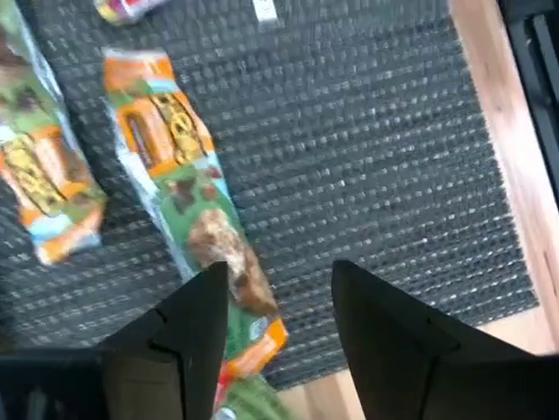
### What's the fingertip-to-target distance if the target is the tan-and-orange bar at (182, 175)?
6.3 centimeters in a straight line.

